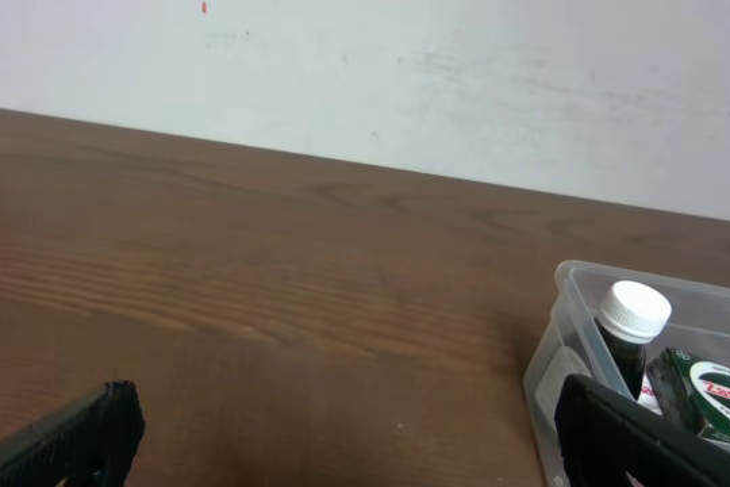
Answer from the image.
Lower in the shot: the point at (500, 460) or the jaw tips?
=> The point at (500, 460).
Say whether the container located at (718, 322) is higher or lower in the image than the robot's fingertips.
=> Higher.
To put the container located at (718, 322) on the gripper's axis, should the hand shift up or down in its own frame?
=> Down.
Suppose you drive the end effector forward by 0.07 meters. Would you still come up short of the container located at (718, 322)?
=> Yes.
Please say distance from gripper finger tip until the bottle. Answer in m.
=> 0.204 meters.
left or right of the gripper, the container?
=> Right.
